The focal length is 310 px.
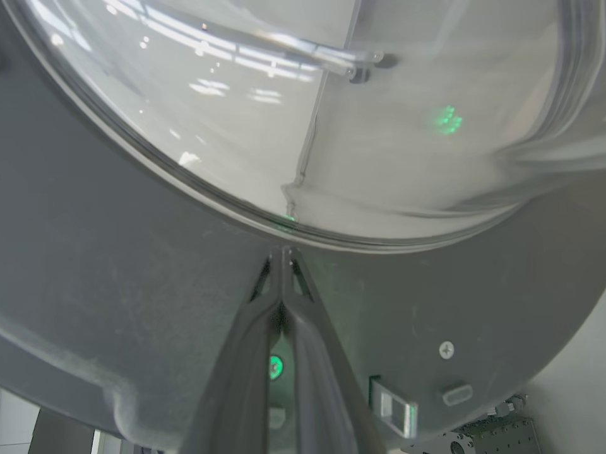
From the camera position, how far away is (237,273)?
9.2 cm

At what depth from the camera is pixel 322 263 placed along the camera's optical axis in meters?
0.105

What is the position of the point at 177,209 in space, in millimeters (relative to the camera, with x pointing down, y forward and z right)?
(-5, 86, -37)

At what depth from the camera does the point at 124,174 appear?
0.081 metres

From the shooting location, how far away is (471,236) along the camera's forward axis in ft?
0.435

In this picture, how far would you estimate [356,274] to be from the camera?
0.350 ft

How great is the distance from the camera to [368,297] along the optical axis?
10.7 centimetres

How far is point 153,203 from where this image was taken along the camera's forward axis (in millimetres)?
83

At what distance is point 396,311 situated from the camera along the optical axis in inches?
4.42

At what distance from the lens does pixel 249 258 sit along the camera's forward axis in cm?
9.4

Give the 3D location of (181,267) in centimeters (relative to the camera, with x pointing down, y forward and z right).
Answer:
(1.1, 8.5, -3.5)
